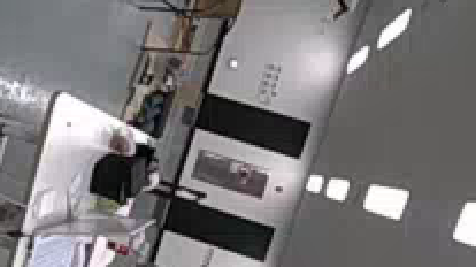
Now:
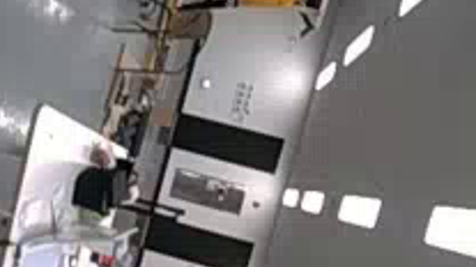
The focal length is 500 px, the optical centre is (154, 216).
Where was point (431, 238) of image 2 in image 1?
[460, 234]
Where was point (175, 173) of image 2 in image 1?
[198, 155]
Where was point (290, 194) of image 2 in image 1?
[315, 180]
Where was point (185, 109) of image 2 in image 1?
[211, 90]
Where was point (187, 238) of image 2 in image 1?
[207, 220]
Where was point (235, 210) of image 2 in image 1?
[258, 194]
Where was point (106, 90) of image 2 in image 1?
[131, 70]
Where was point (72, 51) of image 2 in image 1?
[97, 29]
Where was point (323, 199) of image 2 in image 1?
[348, 187]
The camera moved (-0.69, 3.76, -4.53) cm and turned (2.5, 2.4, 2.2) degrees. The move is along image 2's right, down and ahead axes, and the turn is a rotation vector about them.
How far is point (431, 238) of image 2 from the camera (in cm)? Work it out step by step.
In image 1: (460, 234)
Lens distortion: small
Corrected for the turn = (460, 234) rotated by (-2.5, -2.4, -2.2) degrees = (433, 244)
Disparity in y = 244 - 238 = 6 px, too small to triangulate
Estimated depth ≈ 343.6 cm
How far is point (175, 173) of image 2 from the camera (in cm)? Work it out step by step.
In image 1: (198, 155)
Lens distortion: small
Corrected for the turn = (198, 155) rotated by (-2.5, -2.4, -2.2) degrees = (175, 176)
Disparity in y = 176 - 173 = 3 px, too small to triangulate
Estimated depth ≈ 999.8 cm
